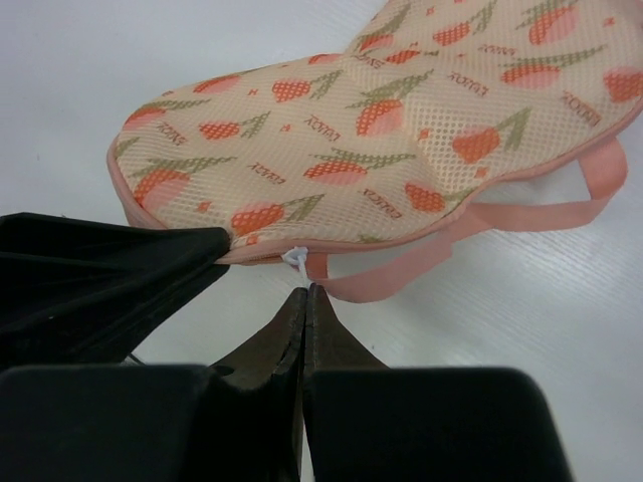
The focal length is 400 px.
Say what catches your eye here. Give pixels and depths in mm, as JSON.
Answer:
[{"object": "laundry bag", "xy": [402, 121], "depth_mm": 208}]

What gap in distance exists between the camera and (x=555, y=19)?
22.4 centimetres

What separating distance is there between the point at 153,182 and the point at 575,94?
0.702ft

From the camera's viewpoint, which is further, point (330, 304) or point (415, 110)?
point (415, 110)

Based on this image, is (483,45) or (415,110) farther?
(483,45)

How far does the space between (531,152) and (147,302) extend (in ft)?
0.632

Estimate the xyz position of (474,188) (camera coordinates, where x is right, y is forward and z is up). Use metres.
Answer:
(0.076, 0.200, 0.028)

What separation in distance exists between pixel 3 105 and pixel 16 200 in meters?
0.092

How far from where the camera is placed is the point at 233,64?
327 millimetres

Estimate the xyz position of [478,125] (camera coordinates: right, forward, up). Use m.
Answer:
(0.079, 0.201, 0.061)

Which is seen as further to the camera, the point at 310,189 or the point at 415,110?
the point at 415,110

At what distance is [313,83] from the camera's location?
23.0 cm

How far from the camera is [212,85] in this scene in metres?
0.227

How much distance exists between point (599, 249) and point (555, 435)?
0.971 ft

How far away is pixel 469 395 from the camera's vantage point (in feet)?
0.106

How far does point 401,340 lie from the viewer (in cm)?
31.0

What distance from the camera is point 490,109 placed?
0.671 feet

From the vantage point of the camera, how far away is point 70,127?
36.8 centimetres
